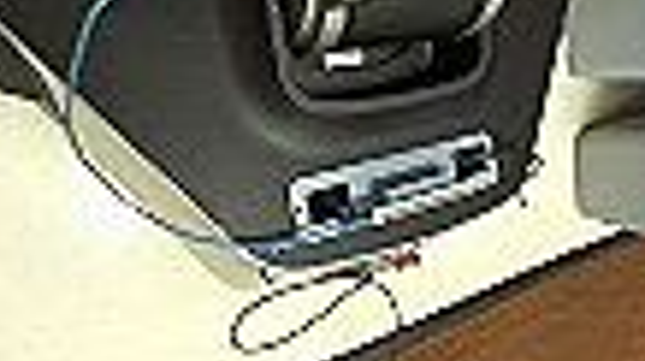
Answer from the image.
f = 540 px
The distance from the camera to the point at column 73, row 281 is 73.3 centimeters.
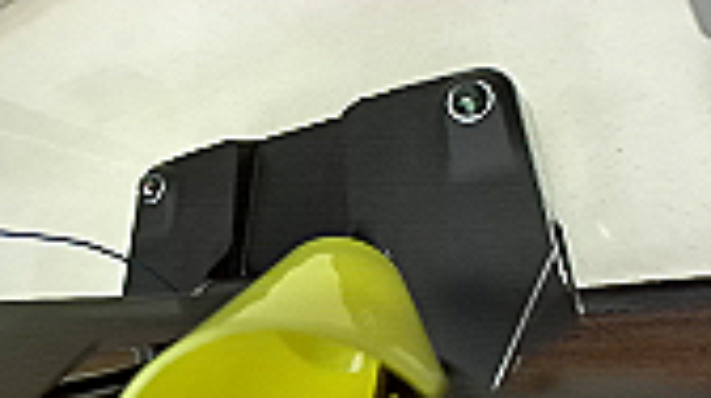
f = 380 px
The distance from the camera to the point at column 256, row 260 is 57.4 centimeters.
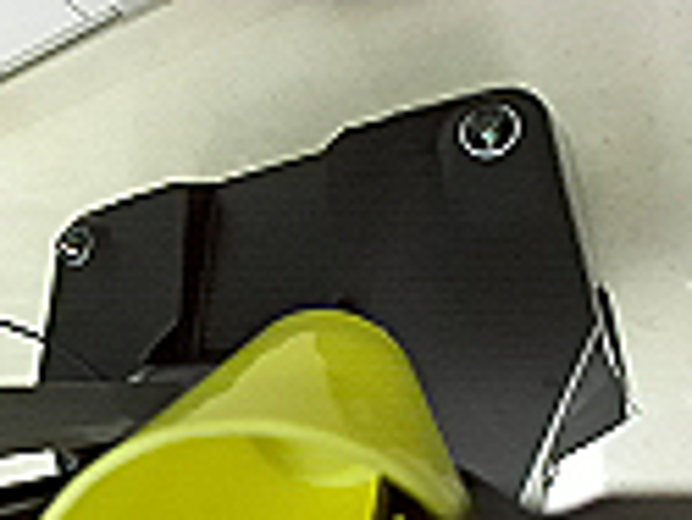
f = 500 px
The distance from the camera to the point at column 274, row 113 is 93.3 centimeters.
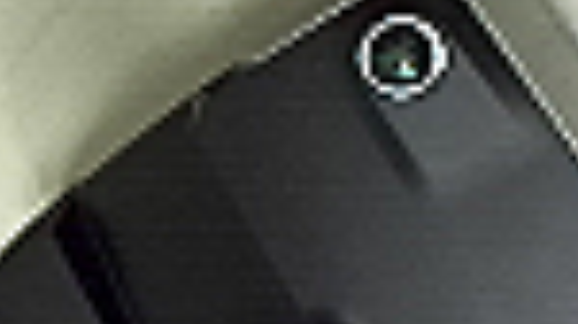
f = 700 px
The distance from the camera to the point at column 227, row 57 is 82.3 centimeters.
